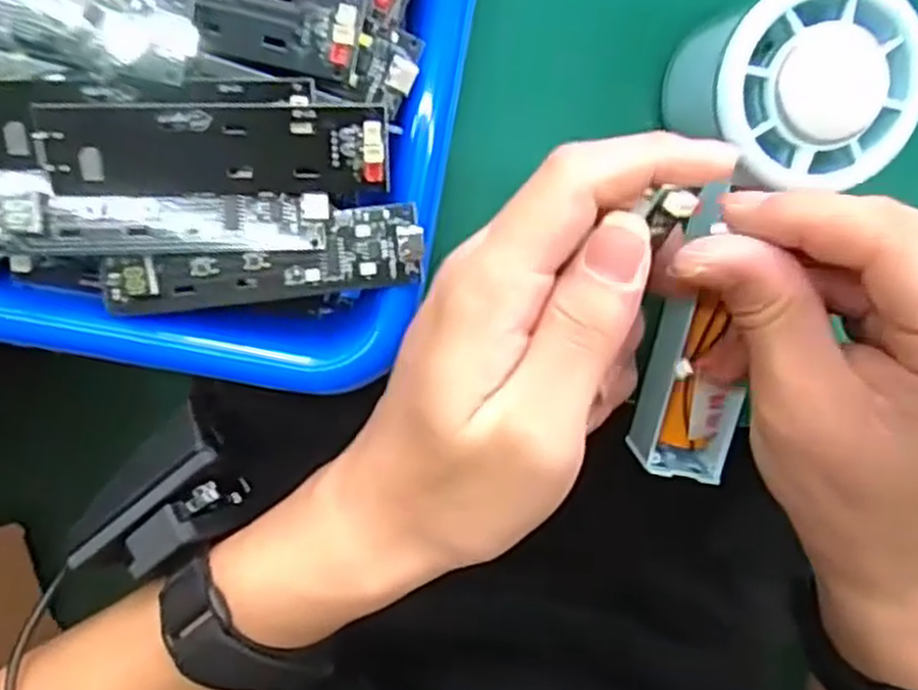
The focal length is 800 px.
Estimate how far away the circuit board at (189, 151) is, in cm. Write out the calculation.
Endpoints: (35, 151), (387, 151)
Real size ≈ 9.4 cm
Apparent size = 387 - 35 = 352 px
Depth = focal length · real size / apparent size = 800 · 9.4 / 352 = 21.4 cm
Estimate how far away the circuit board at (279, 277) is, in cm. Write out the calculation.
Endpoints: (99, 281), (424, 239)
Real size ≈ 9.5 cm
Apparent size = √((424 - 99)² + (281 - 239)²) = 328 px
Depth = focal length · real size / apparent size = 800 · 9.5 / 328 = 23.2 cm
